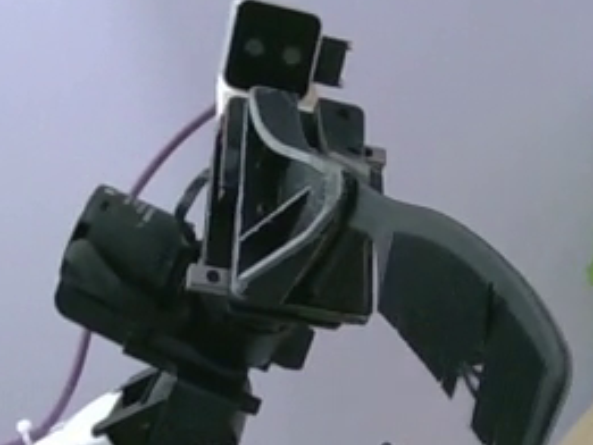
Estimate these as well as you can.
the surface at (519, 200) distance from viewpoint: 846 mm.
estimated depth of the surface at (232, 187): 389 mm.
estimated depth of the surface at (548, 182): 847 mm.
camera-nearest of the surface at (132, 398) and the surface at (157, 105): The surface at (132, 398).
